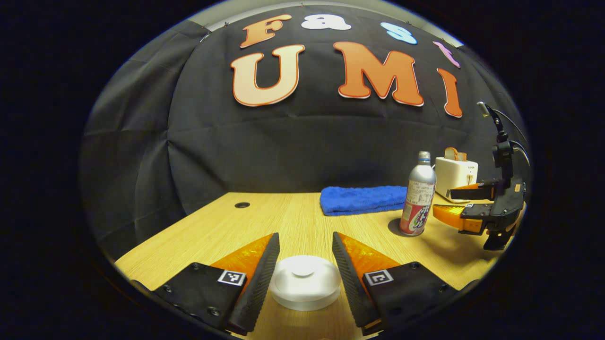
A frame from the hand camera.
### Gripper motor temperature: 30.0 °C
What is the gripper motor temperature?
The gripper motor temperature is 30.0 °C.

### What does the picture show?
A fisheye view of a wooden table with a blue towel, a metallic bottle, a white toaster-like object and a round white object between two gripper fingers, in front of a black curtain with colorful letters.

### What is the depth value of the bottle at <418, 198>?
~237mm

### Give me the range from the camera to the spot at pixel <378, 212>.
~391mm

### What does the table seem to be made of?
Light-colored wood

### Please estimate how far the bottle at <418, 198> lies from the folded blue towel at <364, 199>.
~203mm

### how far away is the folded blue towel at <364, 199> from the camera in this shot
~432mm

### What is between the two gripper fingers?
A round white object

